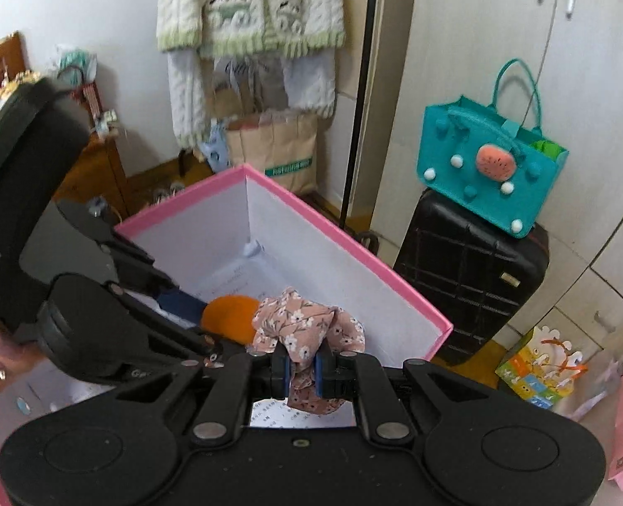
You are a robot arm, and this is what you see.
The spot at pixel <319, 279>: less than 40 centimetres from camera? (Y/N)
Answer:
Y
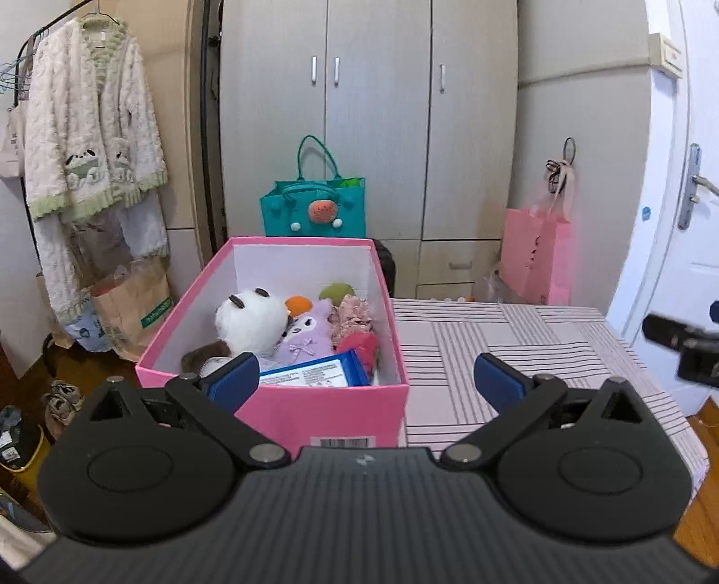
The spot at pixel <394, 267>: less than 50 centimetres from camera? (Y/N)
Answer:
N
